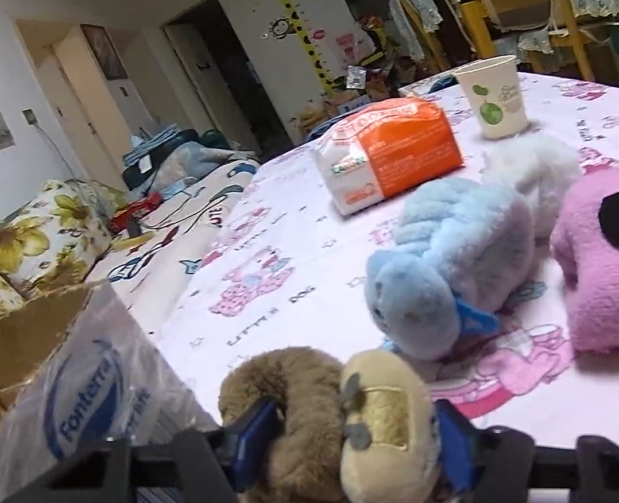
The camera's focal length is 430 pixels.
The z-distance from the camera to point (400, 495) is 9.6 cm.
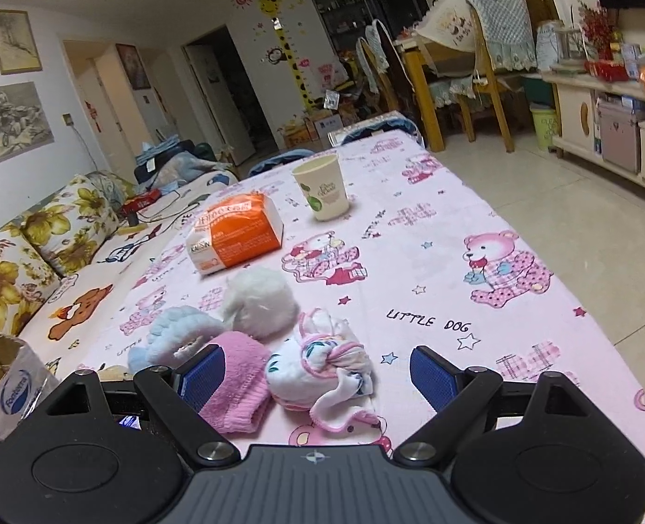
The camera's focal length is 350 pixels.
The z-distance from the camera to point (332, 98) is 349.8 cm.
